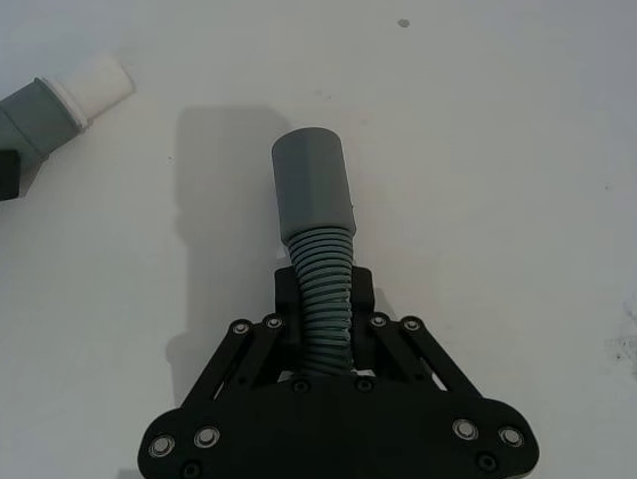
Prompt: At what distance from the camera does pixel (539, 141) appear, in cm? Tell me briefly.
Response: Around 19.6 centimeters.

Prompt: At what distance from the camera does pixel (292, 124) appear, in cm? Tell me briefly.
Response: Around 19.5 centimeters.

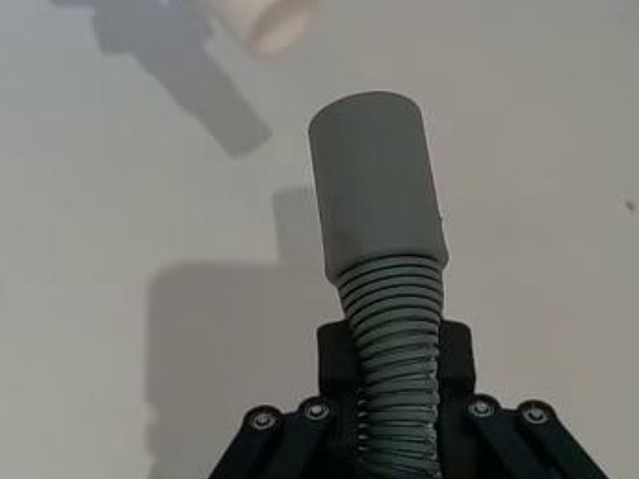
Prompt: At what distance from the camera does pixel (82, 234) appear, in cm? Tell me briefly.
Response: Around 27.0 centimeters.

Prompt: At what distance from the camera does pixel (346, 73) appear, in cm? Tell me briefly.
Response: Around 34.3 centimeters.

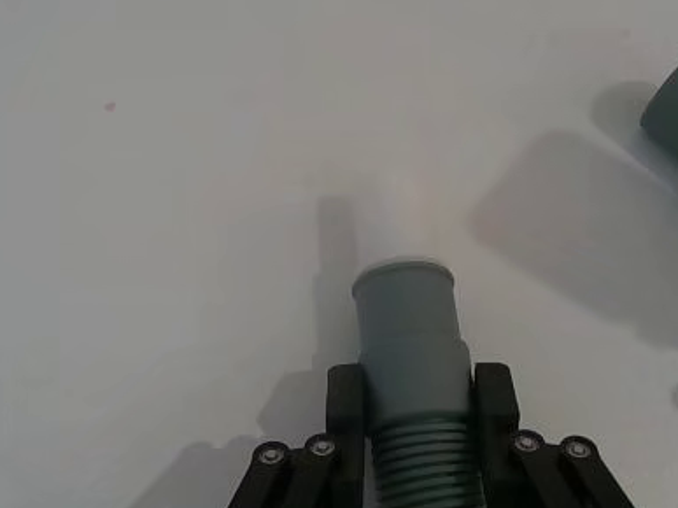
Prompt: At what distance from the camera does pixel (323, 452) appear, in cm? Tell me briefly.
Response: Around 14.6 centimeters.

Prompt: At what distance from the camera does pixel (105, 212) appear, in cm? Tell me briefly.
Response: Around 17.7 centimeters.

